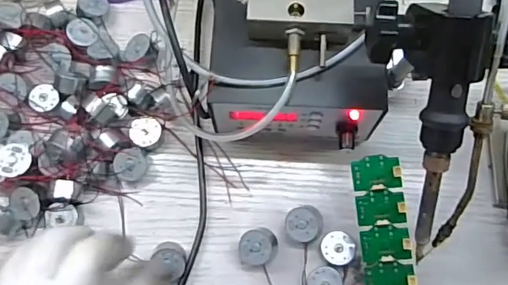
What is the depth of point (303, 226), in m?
0.327
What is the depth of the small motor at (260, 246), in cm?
33.1
